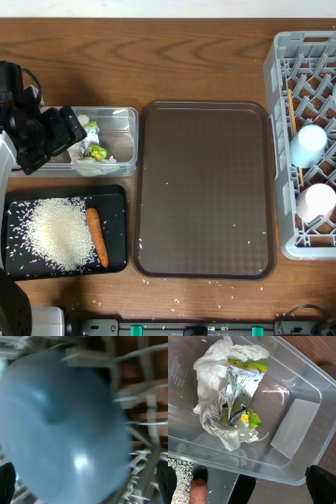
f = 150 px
offset from gripper axis to the crumpled tissue at [215, 387]	Left 2.9 cm, up 2.7 cm
end effector advance needed to reach the crumpled tissue at [215, 387]	11.1 cm
